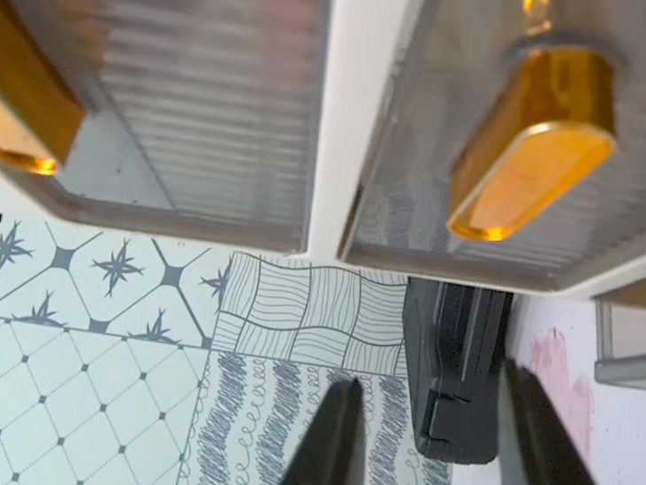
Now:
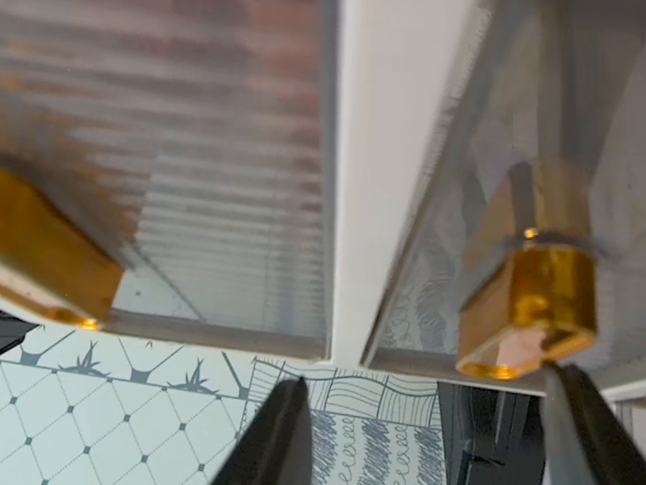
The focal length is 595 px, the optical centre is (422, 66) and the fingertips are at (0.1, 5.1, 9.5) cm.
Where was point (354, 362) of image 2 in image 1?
[331, 254]
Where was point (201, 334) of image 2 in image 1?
[171, 224]
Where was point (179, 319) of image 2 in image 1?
[147, 207]
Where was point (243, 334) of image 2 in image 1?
[216, 225]
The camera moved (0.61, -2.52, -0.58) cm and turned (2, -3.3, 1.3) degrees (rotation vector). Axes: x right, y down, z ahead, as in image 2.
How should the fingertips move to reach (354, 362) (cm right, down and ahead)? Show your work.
Same point in image 1: (331, 254)
Lens distortion: small, but non-square pixels can throw off triangulation
Depth by eye ≈ 14.2 cm
Right of the camera ≈ -1.6 cm
Down from the camera ≈ 6.6 cm
Offset = (right, down, depth) - fingertips = (-1.6, 6.6, 14.2) - (0.1, 5.1, 9.5) = (-1.7, 1.5, 4.7) cm
If I closed now, would that point be between the fingertips? no
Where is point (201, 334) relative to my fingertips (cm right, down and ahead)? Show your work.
Same point in image 1: (171, 224)
Lens distortion: small, but non-square pixels can throw off triangulation
Depth by eye ≈ 15.4 cm
Right of the camera ≈ -5.7 cm
Down from the camera ≈ 6.5 cm
Offset = (right, down, depth) - fingertips = (-5.7, 6.5, 15.4) - (0.1, 5.1, 9.5) = (-5.8, 1.4, 5.9) cm
If I closed now, would that point be between the fingertips? no
